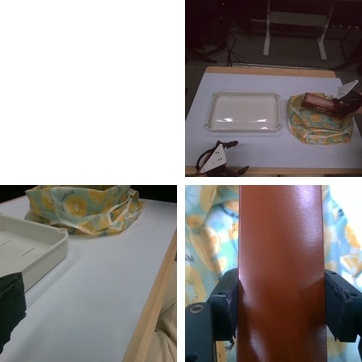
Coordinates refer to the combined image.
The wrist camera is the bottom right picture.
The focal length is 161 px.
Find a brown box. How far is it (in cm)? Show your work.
Position in the image: (279, 270)
Edges: (239, 273), (323, 273)
Size in the image = 323 - 239 = 84 px
Real size ≈ 4.3 cm
Distance from the camera = focal length * real size / size in the image = 161 * 4.3 / 84 = 8.2 cm
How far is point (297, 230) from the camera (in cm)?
8.4
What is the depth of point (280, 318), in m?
0.08
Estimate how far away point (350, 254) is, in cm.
24.4
